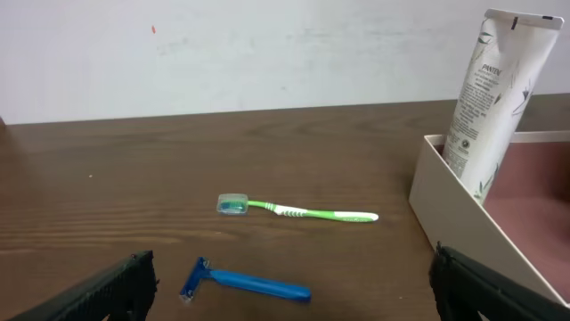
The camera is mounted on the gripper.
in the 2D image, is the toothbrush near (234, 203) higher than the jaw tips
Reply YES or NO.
YES.
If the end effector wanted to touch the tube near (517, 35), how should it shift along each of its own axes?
The hand-frame displacement from the fingertips to the tube near (517, 35) is 17.1 cm to the right, 6.3 cm up and 16.1 cm forward.
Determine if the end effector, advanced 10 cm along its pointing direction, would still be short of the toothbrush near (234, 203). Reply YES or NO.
YES
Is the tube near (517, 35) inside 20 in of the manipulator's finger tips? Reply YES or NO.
YES
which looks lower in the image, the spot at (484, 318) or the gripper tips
The spot at (484, 318) is lower in the image.
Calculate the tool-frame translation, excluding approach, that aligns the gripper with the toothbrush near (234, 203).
Move the gripper 6.2 cm to the left and 12.6 cm down.
